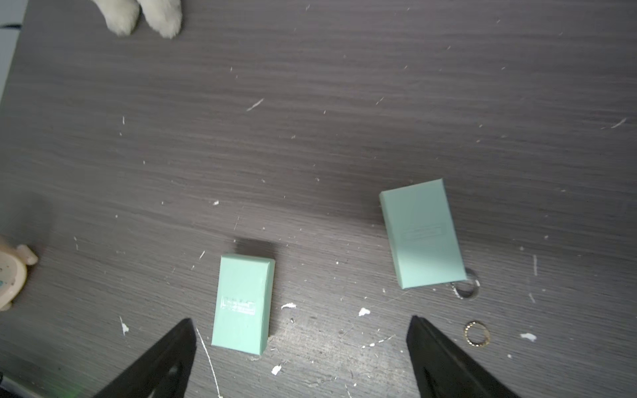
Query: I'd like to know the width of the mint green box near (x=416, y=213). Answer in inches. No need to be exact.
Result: 2 inches
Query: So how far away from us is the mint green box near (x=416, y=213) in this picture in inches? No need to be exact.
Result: 8 inches
